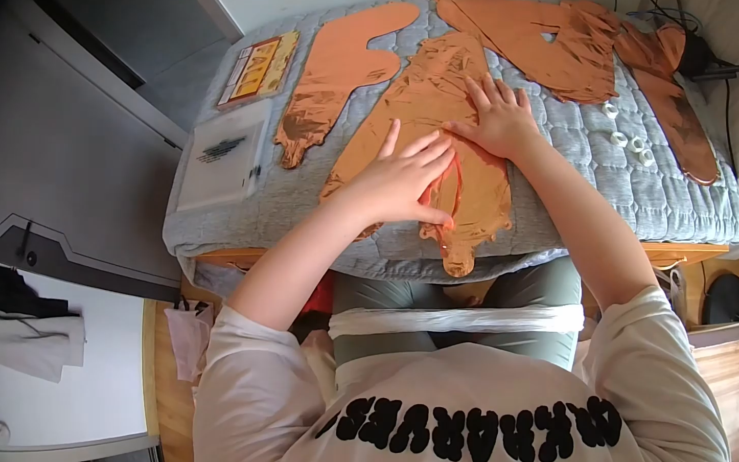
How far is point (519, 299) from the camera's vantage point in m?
0.567

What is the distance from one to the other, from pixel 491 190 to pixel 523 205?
4.9cm

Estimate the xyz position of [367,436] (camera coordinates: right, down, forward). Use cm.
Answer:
(-0.7, 18.2, 23.7)

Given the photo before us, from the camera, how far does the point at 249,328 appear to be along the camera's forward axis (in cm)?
34.1

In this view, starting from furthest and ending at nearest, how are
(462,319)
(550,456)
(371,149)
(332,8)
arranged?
(332,8), (462,319), (371,149), (550,456)

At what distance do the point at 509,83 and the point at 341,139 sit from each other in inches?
11.51

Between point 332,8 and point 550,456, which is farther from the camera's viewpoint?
point 332,8

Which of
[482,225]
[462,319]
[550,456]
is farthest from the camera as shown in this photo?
[462,319]

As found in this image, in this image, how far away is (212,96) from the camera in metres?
0.641

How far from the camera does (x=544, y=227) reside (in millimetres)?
372

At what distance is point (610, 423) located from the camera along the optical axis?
17.1 centimetres

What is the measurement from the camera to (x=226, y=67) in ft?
2.165

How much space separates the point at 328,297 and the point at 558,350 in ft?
1.607

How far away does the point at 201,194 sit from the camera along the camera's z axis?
0.528 metres

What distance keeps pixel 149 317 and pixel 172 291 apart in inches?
10.16

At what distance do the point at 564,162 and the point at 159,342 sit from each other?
6.044ft

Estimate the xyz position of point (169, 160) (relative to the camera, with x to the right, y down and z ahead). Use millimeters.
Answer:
(-1084, -397, 1405)

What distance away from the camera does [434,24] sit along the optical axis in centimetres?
52.7

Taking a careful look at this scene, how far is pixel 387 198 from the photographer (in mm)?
379

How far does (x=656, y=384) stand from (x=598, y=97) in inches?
17.69

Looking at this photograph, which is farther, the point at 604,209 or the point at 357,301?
the point at 357,301

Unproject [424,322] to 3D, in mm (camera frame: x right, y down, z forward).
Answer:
(107, 181, 595)

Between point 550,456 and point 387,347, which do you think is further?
point 387,347
